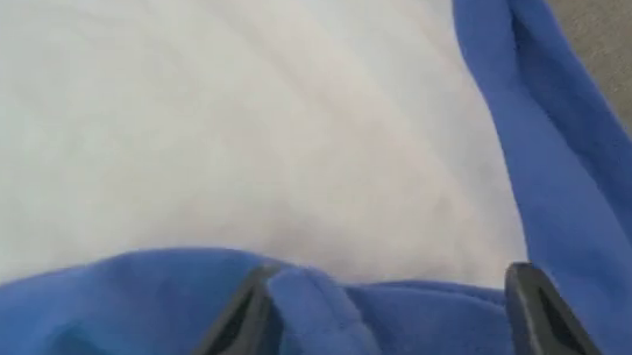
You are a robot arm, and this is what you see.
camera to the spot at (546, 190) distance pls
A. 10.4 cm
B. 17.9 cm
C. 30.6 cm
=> B. 17.9 cm
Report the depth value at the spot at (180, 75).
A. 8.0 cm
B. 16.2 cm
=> B. 16.2 cm
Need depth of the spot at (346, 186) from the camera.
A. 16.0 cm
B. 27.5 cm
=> A. 16.0 cm
